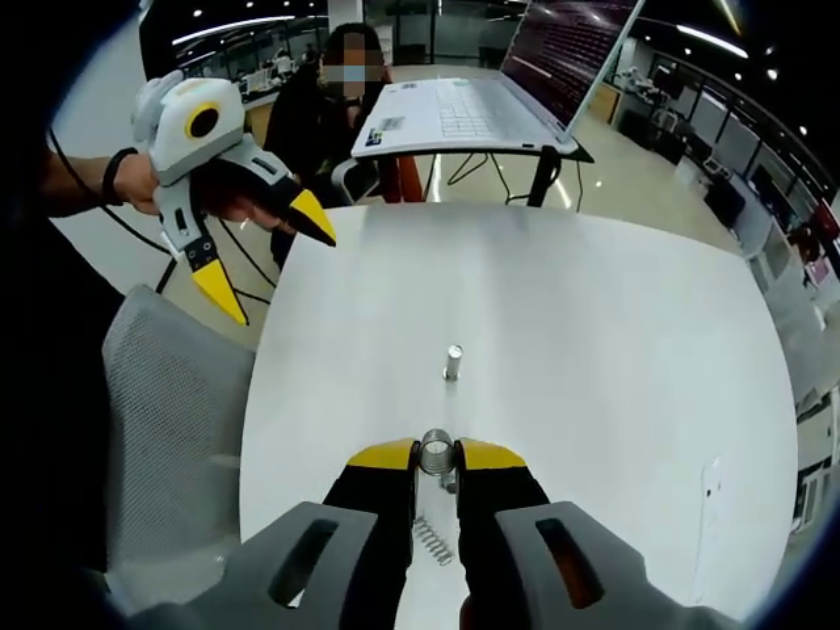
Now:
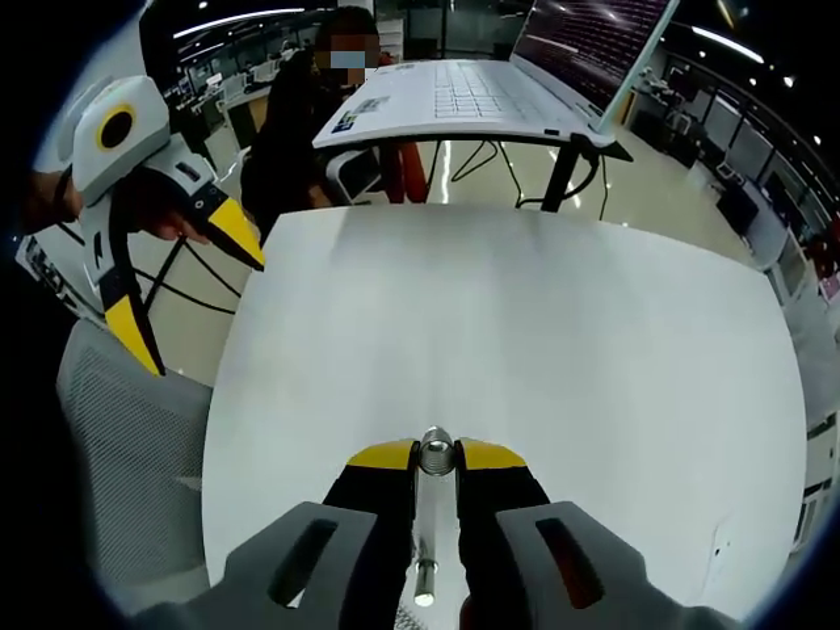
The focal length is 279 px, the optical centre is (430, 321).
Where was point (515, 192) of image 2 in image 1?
[503, 191]
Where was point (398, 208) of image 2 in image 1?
[406, 206]
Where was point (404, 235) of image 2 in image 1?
[416, 228]
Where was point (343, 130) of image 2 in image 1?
[374, 144]
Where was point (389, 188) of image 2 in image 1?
[385, 193]
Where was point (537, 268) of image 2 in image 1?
[522, 250]
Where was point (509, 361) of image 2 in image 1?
[504, 317]
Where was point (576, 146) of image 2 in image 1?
[548, 154]
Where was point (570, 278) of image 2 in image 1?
[549, 258]
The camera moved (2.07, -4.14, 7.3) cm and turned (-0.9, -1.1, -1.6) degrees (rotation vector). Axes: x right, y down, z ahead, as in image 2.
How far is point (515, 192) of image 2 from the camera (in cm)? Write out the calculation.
In image 1: (503, 191)
Lens distortion: too large to triangulate
Estimated depth ≈ 159.0 cm
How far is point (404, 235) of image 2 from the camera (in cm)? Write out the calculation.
In image 1: (416, 228)
Lens distortion: small
Corrected for the turn = (416, 228) rotated by (0.9, 1.1, 1.6) degrees = (424, 223)
Shift in x = 424 − 404 = 20 px
Pixels from centre = 424 − 430 = -6 px
Depth = (focal length × move right − pixels from centre × move ahead) / shift = (279 × 2.07 − (-6) × 7.3) / 20 = (577.53 − (-43.8)) / 20 = 621.33 / 20 = 31.1 cm
